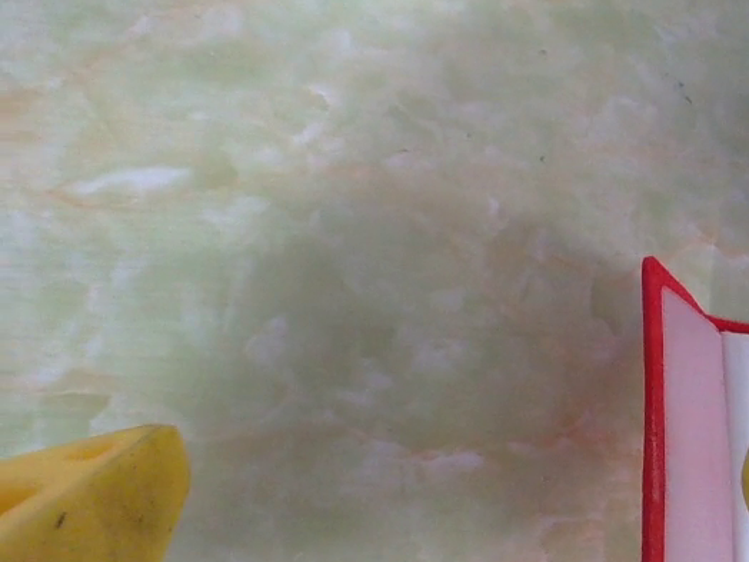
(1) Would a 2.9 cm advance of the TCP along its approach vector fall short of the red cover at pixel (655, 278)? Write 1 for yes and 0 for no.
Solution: 1
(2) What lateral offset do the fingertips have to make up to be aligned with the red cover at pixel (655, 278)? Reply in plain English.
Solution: The arm's lateral step to align the jaws with the red cover at pixel (655, 278) is 4.9 cm right.
